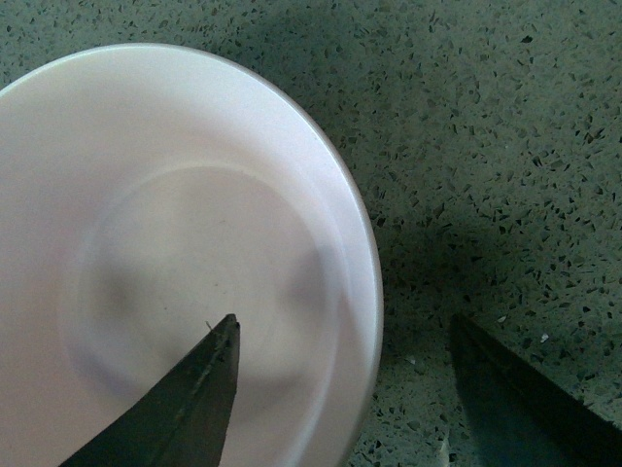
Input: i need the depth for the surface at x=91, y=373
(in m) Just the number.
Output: 0.121
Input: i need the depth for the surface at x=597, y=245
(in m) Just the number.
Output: 0.103
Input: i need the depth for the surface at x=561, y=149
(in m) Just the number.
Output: 0.108
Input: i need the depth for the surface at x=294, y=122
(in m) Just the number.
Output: 0.074
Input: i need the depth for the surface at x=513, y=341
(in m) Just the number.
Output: 0.103
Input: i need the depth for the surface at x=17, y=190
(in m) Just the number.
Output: 0.111
